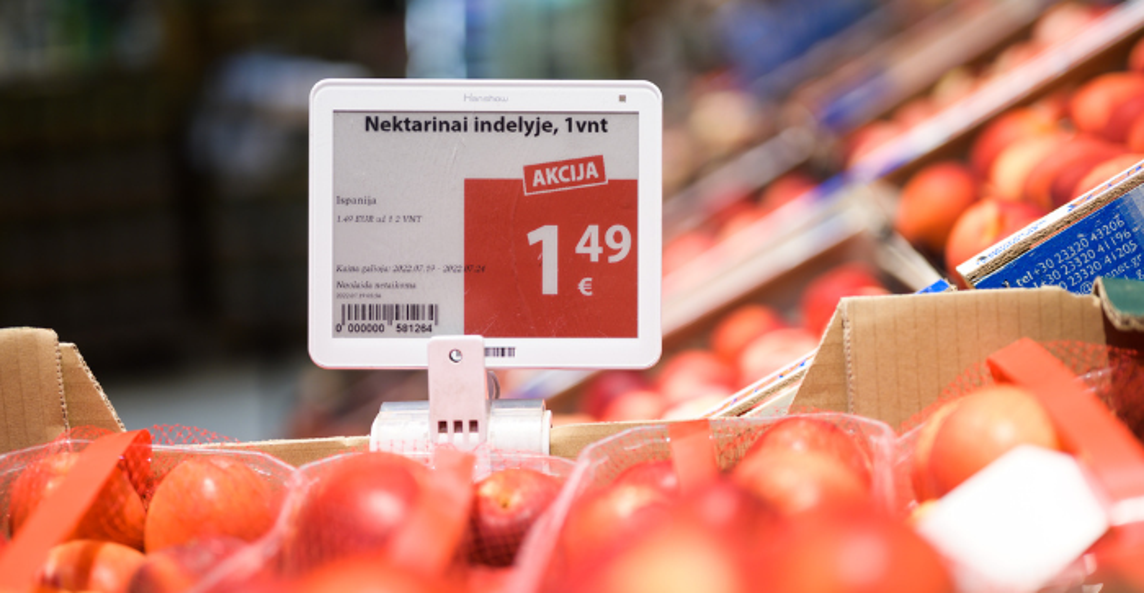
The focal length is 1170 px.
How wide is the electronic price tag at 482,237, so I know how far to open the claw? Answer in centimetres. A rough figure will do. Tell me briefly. 14 centimeters or so.
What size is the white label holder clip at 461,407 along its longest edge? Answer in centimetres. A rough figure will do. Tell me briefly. 6 centimeters.
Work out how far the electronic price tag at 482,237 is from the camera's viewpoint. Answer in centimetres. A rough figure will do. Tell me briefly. 44 centimeters.
